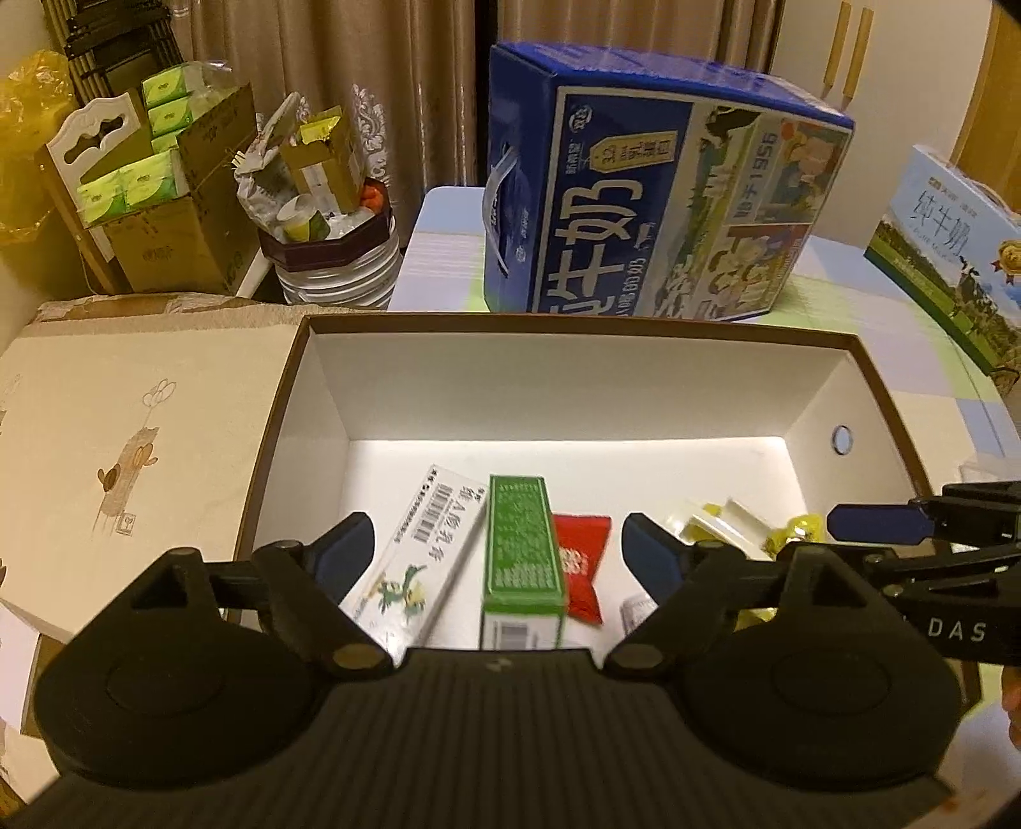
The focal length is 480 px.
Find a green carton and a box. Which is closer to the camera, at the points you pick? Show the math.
Green carton: pixel (522, 591), depth ≈ 15.8 cm
Box: pixel (664, 185), depth ≈ 26.3 cm
Compare the depths: 15.8 < 26.3
Closer to the camera: green carton
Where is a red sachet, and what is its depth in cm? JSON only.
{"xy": [582, 536], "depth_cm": 26.4}
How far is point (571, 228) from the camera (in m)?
0.27
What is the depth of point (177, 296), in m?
0.83
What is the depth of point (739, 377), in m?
0.27
